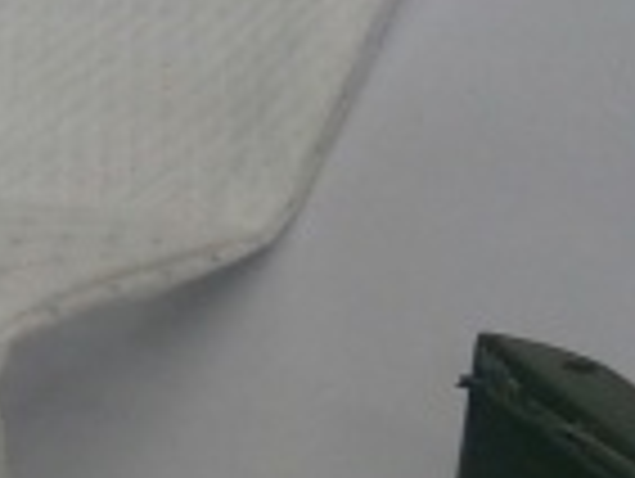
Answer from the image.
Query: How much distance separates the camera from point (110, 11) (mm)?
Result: About 215 mm.
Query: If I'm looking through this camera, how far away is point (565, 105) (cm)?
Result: About 19.6 cm.
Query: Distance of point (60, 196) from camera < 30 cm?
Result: Yes.
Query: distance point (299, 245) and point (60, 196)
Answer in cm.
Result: About 4.7 cm.
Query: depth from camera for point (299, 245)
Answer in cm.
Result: About 18.0 cm.
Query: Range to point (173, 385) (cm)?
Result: About 16.5 cm.
